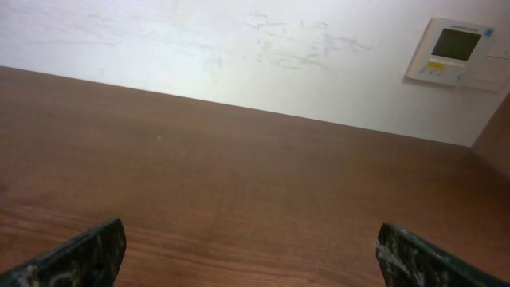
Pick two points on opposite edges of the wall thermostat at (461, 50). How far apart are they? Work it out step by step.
Real size ≈ 12.5 cm
Edge pixels: (456, 85), (466, 23)
Apparent size = √((466 - 456)² + (85 - 23)²) = 63 px
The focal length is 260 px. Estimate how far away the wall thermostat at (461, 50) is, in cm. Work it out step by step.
Distance from the camera = focal length × real size / apparent size = 260 × 12.5 / 63 = 51.6 cm
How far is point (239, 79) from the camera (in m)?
0.592
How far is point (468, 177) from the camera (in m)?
0.516
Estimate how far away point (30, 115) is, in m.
0.443
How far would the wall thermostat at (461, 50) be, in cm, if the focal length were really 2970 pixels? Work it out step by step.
Distance from the camera = focal length × real size / apparent size = 2970 × 12.5 / 63 = 589.3 cm
